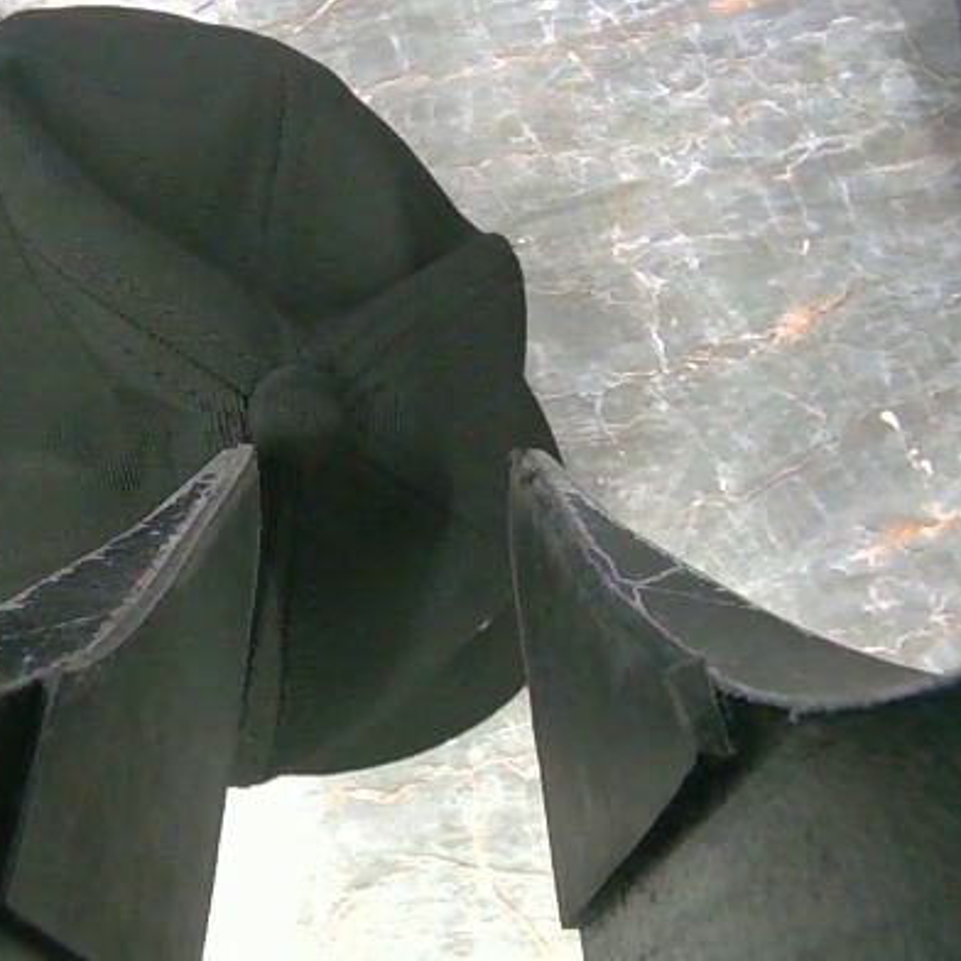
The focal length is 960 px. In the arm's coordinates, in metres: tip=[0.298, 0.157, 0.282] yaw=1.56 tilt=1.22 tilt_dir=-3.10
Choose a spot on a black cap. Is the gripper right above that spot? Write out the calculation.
Black cap: at (189, 256)
Spot straight below the gripper: (407, 525)
Error right in the image ≈ -0.037 m
Error up in the image ≈ 0.046 m
Image right, in the arm's axes = (cos(yaw), sin(yaw)) = (cos(1.56), sin(1.56)) = (0.011, 1.000)
Image up, in the arm's axes = (-sin(yaw), cos(yaw)) = (-1.000, 0.011)
Move = error right × image right + error up × image up = -0.037 × (0.011, 1.000) + 0.046 × (-1.000, 0.011) = (-0.046, -0.036) m
Goal = tip + move = (0.298, 0.157) + (-0.046, -0.036) = (0.252, 0.121) m
Length of the move = √((-0.046)² + (-0.036)²) = 0.058 m
Lined up (within 0.02 m)? 0.058 ≥ 0.02, so no
